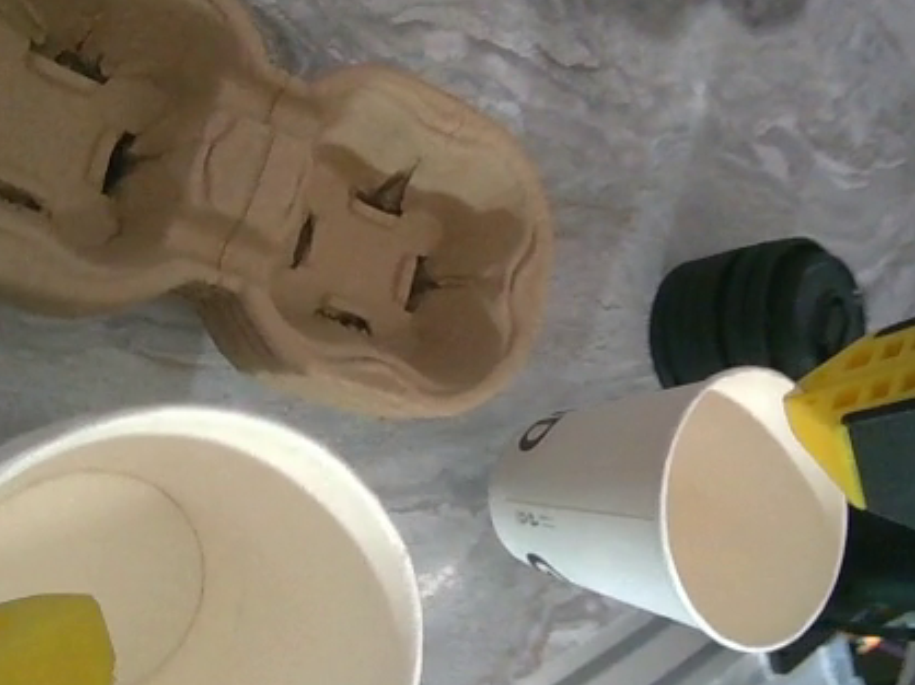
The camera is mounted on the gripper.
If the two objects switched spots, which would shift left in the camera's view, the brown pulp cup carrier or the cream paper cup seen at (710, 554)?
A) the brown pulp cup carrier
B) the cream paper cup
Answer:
B) the cream paper cup
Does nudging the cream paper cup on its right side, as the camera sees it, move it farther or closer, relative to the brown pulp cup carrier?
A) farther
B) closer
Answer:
B) closer
